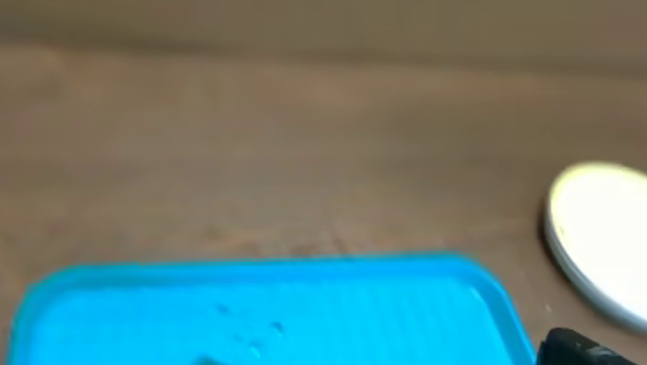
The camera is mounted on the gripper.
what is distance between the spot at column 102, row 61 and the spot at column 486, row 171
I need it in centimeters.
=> 44
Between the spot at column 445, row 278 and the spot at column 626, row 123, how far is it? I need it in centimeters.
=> 40
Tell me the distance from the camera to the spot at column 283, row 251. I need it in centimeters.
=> 52
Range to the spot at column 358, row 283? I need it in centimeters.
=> 52
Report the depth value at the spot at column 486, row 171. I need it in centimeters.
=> 66
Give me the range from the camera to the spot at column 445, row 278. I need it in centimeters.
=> 55
